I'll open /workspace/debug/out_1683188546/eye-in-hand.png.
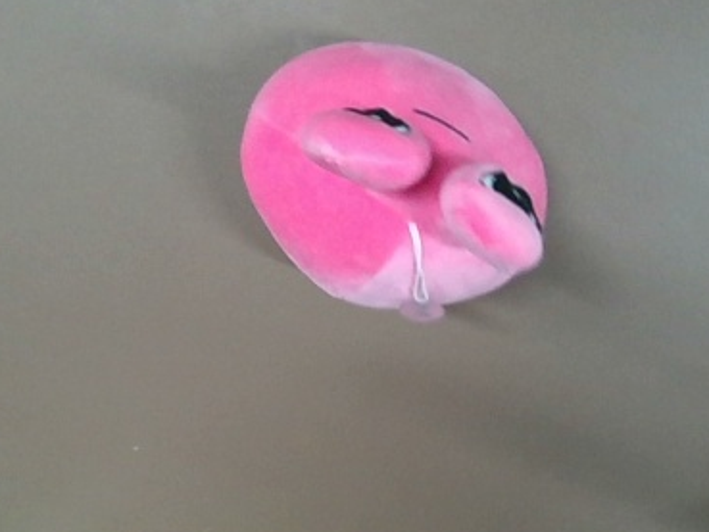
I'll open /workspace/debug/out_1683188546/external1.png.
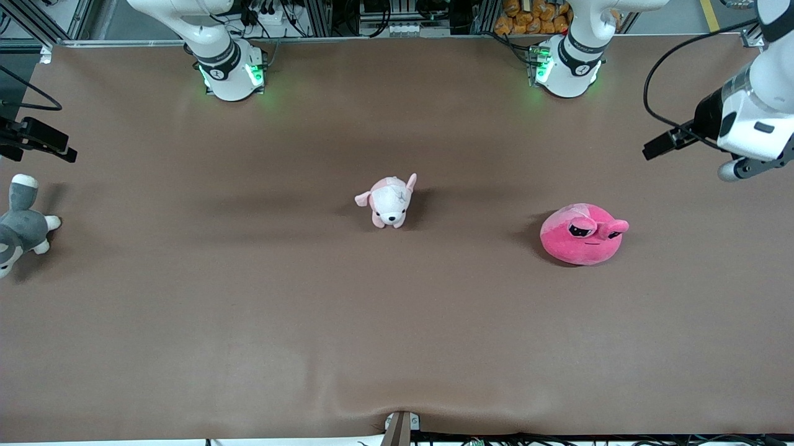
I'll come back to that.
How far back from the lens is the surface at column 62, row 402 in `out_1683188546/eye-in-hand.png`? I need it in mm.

568 mm from the camera.

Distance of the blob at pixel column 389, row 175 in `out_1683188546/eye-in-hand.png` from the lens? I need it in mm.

Looks like 339 mm.

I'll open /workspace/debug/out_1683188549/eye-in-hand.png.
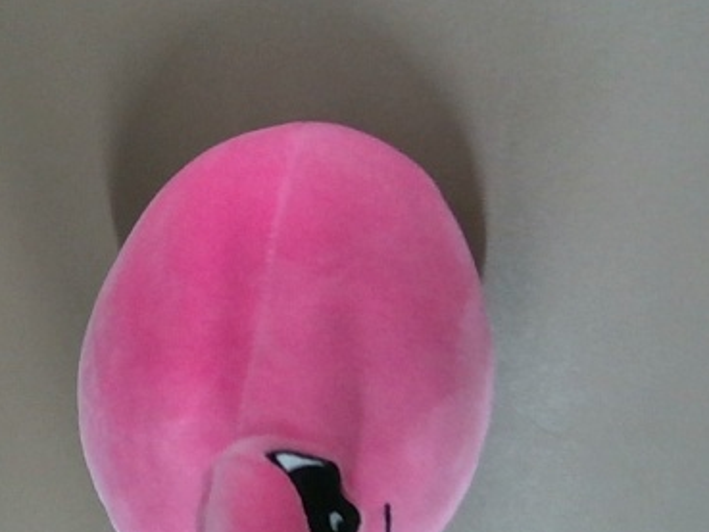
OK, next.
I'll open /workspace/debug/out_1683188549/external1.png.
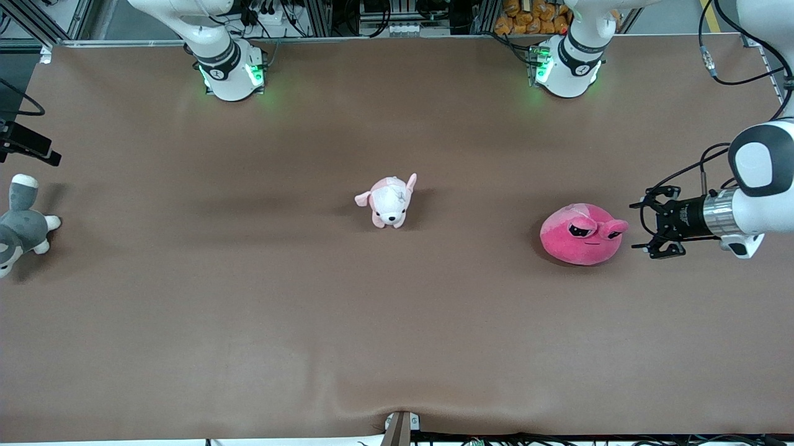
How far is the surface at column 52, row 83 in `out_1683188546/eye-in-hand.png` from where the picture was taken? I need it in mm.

508 mm from the camera.

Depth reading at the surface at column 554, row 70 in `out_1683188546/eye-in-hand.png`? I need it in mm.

492 mm from the camera.

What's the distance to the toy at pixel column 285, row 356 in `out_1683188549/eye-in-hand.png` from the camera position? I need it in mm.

Looks like 198 mm.

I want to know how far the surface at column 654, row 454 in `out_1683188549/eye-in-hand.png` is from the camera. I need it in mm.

I'd estimate 322 mm.

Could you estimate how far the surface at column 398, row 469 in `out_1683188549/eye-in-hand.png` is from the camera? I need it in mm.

Depth: 210 mm.

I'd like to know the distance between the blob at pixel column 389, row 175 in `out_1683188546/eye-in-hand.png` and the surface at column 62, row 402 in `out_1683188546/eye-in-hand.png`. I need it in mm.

~367 mm

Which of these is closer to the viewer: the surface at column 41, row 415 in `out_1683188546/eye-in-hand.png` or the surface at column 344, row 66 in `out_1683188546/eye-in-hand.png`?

The surface at column 344, row 66 in `out_1683188546/eye-in-hand.png` is closer to the camera.

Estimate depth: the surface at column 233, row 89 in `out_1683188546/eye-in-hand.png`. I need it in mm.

504 mm from the camera.

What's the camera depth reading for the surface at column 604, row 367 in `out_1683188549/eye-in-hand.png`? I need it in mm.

That's 307 mm.

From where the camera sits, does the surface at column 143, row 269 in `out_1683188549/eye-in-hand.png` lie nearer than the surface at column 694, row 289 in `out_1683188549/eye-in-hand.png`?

Yes

